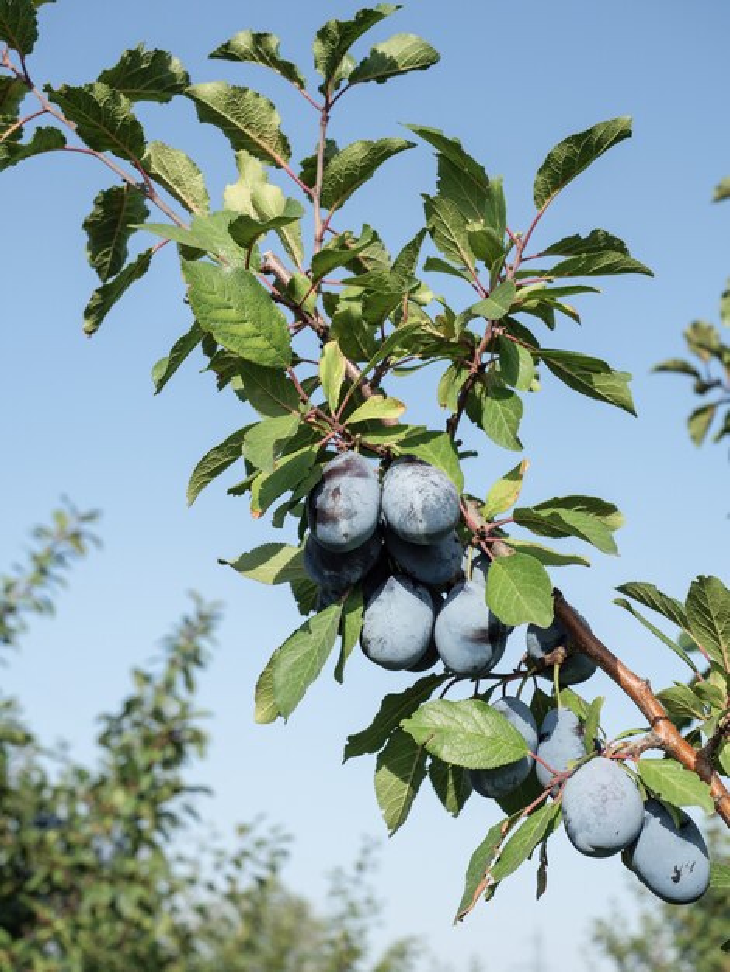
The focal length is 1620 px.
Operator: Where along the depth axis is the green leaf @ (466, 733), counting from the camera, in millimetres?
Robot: 739 mm
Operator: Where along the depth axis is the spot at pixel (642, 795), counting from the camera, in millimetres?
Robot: 738 mm
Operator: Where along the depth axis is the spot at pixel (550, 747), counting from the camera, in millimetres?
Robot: 760 mm
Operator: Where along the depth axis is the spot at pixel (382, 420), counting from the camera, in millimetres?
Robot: 786 mm
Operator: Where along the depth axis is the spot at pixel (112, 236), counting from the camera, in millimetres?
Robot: 903 mm
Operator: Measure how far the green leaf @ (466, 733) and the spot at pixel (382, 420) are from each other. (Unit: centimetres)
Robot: 15.7 cm
